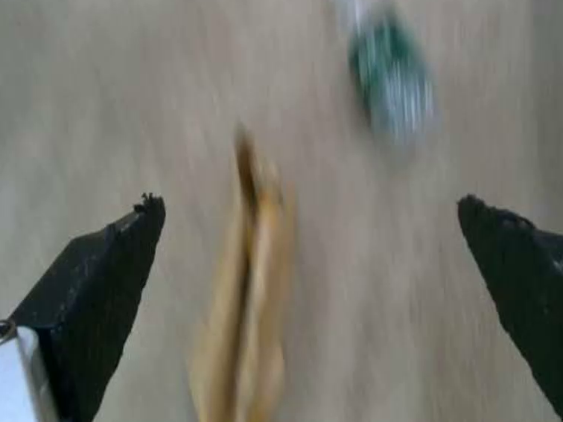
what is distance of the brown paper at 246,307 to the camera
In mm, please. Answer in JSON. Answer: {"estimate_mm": 271}
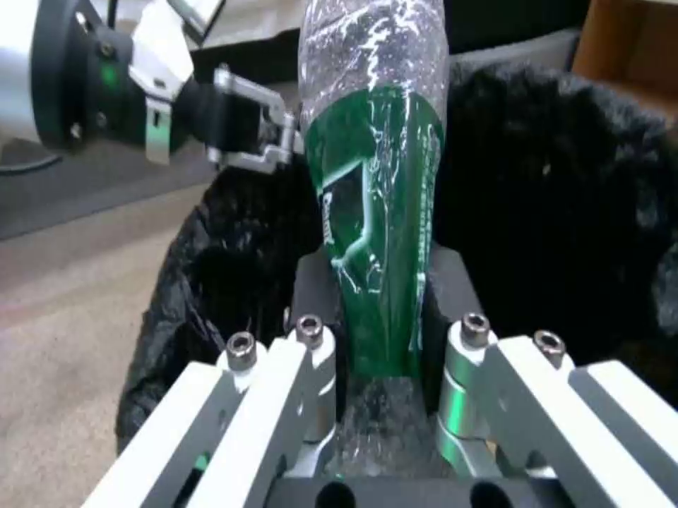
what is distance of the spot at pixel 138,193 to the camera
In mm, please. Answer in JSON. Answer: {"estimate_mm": 797}
